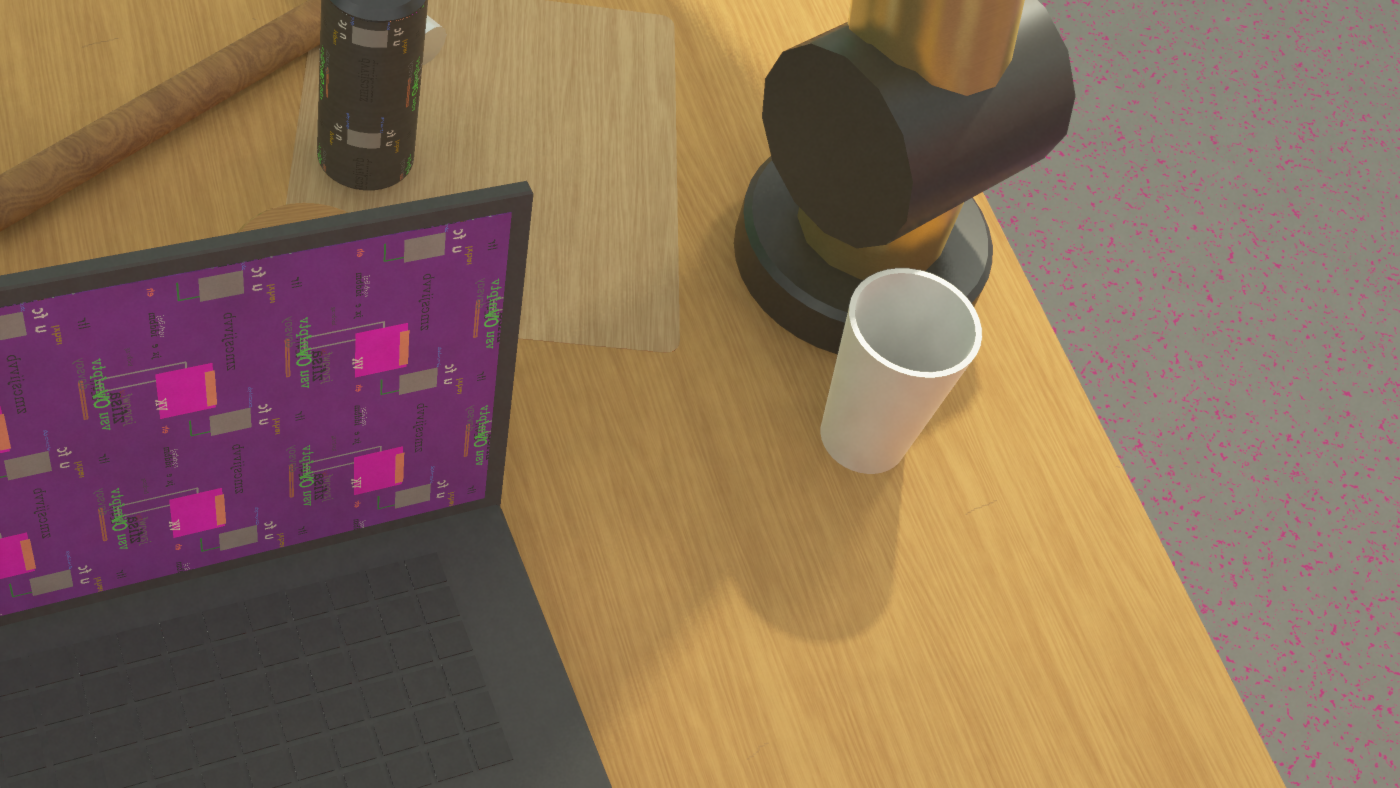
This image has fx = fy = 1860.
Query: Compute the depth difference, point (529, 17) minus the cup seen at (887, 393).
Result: 21.9 cm
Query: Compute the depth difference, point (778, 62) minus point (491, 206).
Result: 18.2 cm
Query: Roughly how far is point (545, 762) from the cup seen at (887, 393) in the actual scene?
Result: 24.1 cm
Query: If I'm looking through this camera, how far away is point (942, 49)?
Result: 87.9 cm
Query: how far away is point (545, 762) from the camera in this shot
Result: 83.2 cm
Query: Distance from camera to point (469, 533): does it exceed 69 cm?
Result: yes
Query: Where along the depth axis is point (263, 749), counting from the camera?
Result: 81.1 cm
